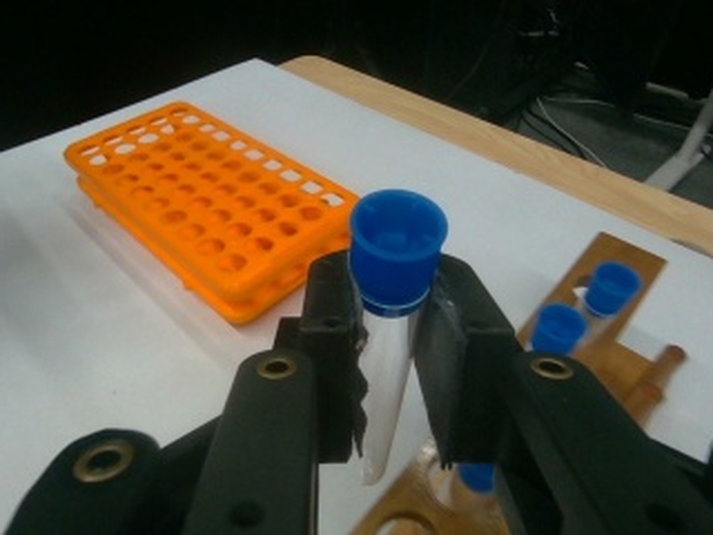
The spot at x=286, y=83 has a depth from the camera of 59.5 centimetres.
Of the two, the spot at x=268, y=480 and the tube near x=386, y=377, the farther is the tube near x=386, y=377.
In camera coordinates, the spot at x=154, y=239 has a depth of 33.6 centimetres.
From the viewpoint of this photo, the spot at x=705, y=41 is 174.0 centimetres away.
